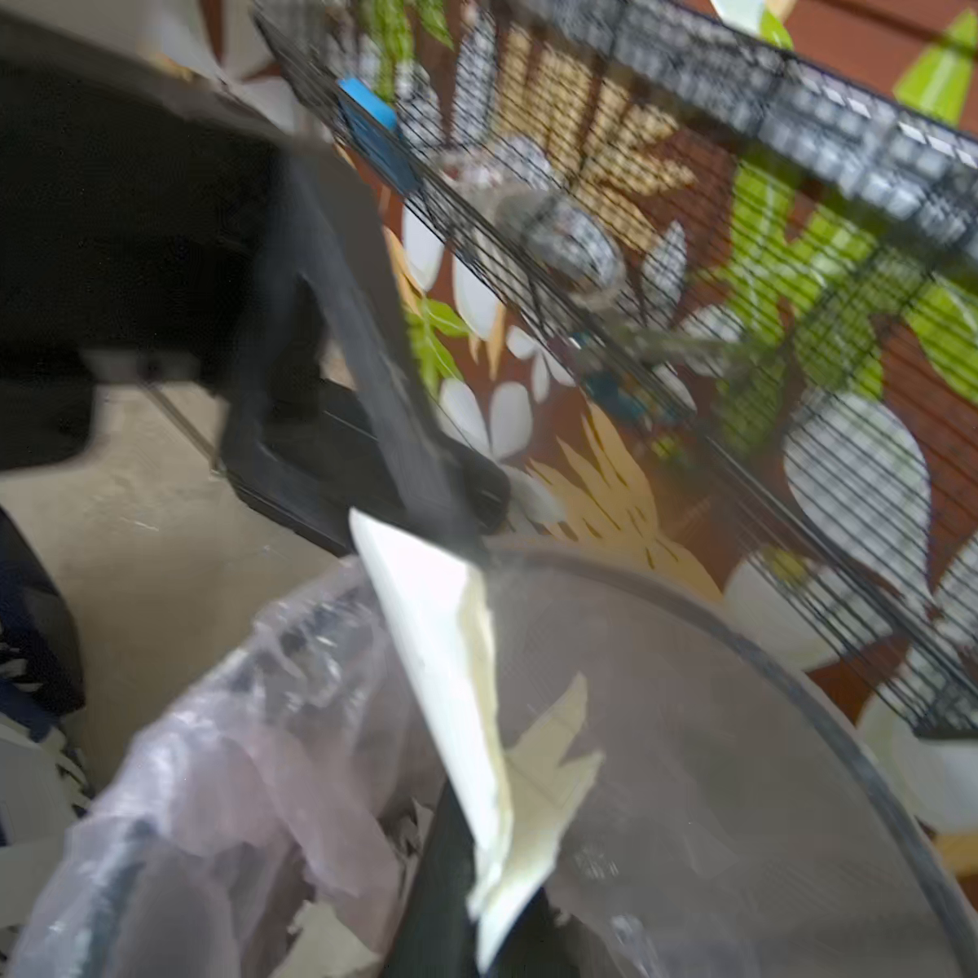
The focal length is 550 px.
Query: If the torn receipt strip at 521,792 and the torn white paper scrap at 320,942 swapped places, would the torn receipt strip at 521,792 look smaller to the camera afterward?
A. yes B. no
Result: A
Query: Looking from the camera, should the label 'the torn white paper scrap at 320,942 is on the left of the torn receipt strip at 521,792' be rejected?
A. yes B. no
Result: B
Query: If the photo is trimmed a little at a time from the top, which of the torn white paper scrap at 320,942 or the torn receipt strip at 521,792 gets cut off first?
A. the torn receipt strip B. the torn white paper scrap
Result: A
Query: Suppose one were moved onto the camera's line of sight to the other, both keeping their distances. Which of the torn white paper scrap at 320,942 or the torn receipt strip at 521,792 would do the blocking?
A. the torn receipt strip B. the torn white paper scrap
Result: A
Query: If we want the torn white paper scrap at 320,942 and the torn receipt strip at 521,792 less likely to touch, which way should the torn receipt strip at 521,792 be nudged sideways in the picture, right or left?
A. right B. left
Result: A
